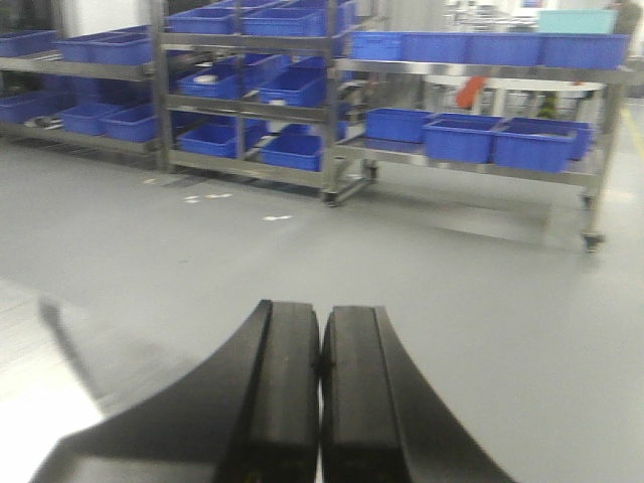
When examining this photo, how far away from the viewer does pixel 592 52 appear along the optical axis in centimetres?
226.9

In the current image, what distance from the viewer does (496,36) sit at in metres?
2.378

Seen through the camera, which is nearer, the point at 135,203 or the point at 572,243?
the point at 572,243

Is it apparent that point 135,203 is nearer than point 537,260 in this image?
No

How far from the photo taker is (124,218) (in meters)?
2.795

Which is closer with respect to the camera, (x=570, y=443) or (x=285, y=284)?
(x=570, y=443)

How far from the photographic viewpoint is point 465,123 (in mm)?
2891

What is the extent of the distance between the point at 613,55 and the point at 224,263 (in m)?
1.984

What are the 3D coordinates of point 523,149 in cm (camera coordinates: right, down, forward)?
(103.4, -34.0, 242.4)

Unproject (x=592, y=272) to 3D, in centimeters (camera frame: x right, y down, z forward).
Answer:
(124.9, 23.3, 222.5)

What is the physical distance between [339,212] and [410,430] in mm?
2843

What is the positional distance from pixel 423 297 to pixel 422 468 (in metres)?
2.014

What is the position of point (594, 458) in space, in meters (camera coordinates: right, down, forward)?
(0.724, 0.609, 1.276)

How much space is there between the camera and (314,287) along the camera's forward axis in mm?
2079

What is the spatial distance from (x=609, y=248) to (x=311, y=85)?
1825mm

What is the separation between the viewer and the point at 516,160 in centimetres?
245.6

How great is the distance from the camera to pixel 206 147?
338.1 cm

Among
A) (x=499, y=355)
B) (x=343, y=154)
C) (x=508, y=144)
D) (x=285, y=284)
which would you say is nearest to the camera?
(x=499, y=355)

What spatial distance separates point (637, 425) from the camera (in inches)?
54.15

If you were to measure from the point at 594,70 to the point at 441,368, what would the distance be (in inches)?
62.30

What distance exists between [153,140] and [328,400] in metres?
3.711

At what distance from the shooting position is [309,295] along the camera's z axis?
79.40 inches

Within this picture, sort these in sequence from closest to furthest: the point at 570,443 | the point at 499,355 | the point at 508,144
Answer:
the point at 570,443 → the point at 499,355 → the point at 508,144
